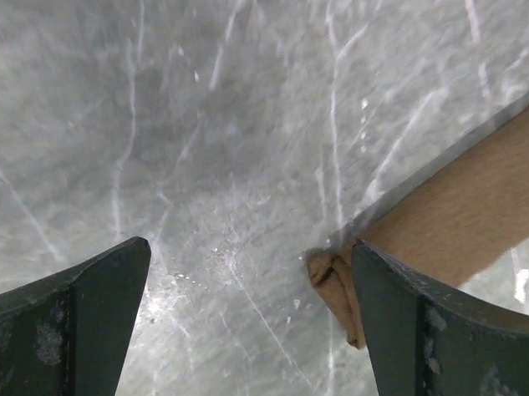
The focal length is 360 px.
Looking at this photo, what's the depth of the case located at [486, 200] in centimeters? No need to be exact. 25 centimeters
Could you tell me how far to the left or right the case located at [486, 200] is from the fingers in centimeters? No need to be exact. right 16 centimeters
